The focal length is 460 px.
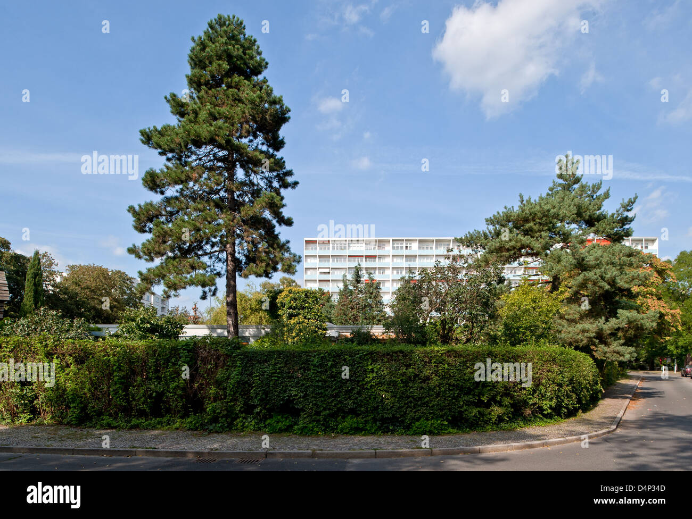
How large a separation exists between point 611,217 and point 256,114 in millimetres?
18939

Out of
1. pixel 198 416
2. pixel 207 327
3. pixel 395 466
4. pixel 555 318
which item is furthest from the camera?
pixel 207 327

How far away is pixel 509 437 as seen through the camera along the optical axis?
986cm

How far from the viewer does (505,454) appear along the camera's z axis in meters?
8.70

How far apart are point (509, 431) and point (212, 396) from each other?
6.92 metres

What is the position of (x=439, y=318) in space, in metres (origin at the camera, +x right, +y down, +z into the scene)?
(3.26, 2.06, 15.88)

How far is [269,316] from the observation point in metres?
30.6

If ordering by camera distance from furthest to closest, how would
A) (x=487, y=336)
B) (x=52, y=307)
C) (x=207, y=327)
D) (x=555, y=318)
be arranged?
(x=52, y=307)
(x=207, y=327)
(x=555, y=318)
(x=487, y=336)

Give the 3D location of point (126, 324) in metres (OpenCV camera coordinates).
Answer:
(-7.74, 2.30, 16.19)

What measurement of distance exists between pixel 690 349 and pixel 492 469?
70944 mm

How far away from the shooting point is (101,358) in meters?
11.3

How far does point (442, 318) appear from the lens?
15.8 metres

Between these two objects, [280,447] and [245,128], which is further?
[245,128]

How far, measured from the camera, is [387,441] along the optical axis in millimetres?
9492

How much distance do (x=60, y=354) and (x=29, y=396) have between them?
53.4 inches

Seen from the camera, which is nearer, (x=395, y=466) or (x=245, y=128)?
(x=395, y=466)

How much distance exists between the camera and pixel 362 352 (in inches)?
409

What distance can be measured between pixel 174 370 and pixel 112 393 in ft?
5.69

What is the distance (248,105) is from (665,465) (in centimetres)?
2113

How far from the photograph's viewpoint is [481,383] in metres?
10.8

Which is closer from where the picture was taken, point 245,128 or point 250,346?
point 250,346

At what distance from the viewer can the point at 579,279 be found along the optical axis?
19.8 metres

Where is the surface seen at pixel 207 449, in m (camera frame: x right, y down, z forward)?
(-2.66, 3.66, 8.80)
